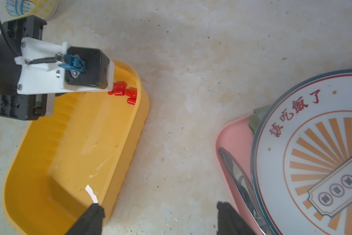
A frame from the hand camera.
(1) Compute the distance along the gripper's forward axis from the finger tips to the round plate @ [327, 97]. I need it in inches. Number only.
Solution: 4.9
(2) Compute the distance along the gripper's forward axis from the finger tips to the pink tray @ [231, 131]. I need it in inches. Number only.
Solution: 5.6
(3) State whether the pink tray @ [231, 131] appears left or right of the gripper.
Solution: right
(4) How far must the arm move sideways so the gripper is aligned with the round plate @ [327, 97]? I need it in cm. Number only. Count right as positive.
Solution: 18.5
